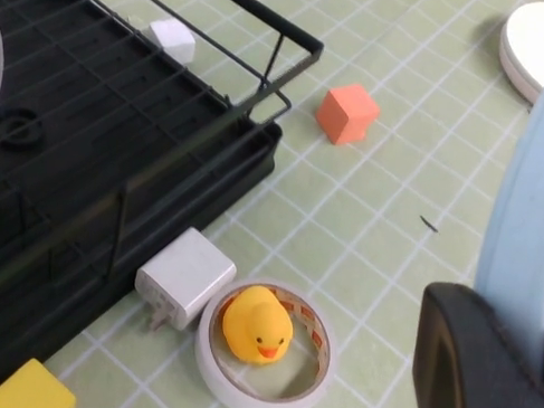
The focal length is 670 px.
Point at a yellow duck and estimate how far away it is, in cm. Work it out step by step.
Position in the image: (255, 324)
Edge pixels: (232, 297), (279, 358)
Apparent size = sqrt((279 - 232)^2 + (358 - 297)^2) = 77 px
True size: about 5.0 cm
Depth = focal length * true size / apparent size = 670 * 5.0 / 77 = 43.5 cm
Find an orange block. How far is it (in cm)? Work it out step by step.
Position in the image: (346, 114)
Edge pixels: (330, 89), (364, 138)
Apparent size = sqrt((364 - 330)^2 + (138 - 89)^2) = 60 px
True size: about 5.5 cm
Depth = focal length * true size / apparent size = 670 * 5.5 / 60 = 61.4 cm
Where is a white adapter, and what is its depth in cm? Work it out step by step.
Position in the image: (184, 276)
Edge pixels: (153, 307), (213, 245)
Apparent size = sqrt((213 - 153)^2 + (307 - 245)^2) = 86 px
True size: about 5.9 cm
Depth = focal length * true size / apparent size = 670 * 5.9 / 86 = 46.0 cm
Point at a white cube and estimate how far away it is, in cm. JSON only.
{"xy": [170, 38], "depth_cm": 64.4}
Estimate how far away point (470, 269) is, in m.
0.544
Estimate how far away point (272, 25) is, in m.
0.516
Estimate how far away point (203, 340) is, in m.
0.437
